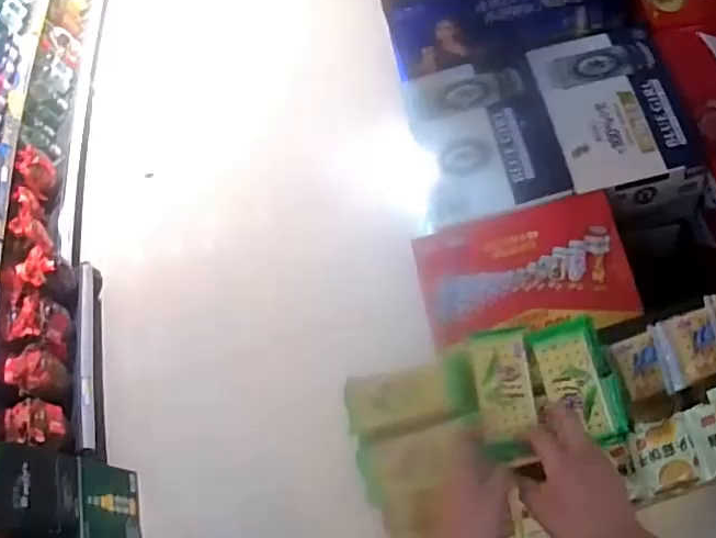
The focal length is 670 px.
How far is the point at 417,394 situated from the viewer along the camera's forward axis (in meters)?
0.707

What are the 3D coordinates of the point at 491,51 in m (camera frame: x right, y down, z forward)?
(0.203, -0.344, 1.007)

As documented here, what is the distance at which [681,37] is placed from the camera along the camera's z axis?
95.4 centimetres

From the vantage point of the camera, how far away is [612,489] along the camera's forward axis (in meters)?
0.498

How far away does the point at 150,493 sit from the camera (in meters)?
1.837

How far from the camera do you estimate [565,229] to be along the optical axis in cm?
86.9

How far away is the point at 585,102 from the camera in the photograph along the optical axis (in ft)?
3.050

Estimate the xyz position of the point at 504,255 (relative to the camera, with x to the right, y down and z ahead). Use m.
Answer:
(0.191, -0.019, 0.868)

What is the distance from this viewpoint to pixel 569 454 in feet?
1.756

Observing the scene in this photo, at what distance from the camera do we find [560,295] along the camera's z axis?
2.772 feet

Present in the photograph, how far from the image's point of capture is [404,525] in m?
0.688
